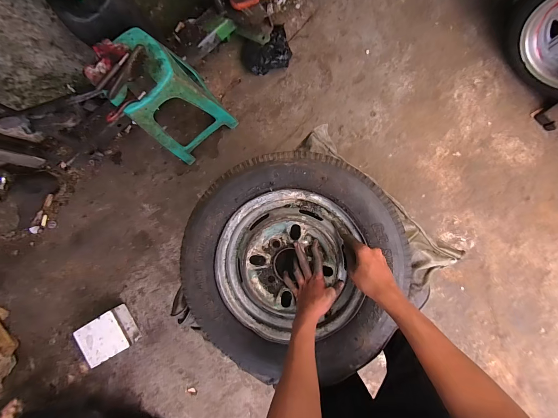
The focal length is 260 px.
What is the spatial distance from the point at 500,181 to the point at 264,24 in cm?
122.3

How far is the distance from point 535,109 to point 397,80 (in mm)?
565

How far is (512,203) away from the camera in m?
1.107

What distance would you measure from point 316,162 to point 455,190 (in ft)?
2.934

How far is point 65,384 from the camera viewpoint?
129.8 cm

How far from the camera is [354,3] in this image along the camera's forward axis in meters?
1.183

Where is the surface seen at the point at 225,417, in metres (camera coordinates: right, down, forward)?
(-0.259, 1.014, 1.270)

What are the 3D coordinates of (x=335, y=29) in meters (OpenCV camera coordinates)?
(0.260, -0.828, 1.206)

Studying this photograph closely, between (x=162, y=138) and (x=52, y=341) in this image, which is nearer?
(x=162, y=138)

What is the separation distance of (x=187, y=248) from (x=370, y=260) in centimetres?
38.3

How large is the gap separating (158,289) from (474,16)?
1.872 meters

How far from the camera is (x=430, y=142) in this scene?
1148 mm

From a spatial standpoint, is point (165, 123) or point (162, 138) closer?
point (162, 138)

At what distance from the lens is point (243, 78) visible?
126.9 cm

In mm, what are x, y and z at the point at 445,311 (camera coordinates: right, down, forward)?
(725, 444, 1137)

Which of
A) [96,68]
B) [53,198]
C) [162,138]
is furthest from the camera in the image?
[53,198]

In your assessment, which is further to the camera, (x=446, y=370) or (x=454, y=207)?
(x=454, y=207)

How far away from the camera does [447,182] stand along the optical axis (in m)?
1.131

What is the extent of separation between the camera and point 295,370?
0.391m

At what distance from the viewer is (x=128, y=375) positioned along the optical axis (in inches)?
50.71

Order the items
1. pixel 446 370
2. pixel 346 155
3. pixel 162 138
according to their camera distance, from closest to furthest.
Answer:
1. pixel 446 370
2. pixel 162 138
3. pixel 346 155

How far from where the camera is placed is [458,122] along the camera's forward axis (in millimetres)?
1128

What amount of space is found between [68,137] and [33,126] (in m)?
0.168
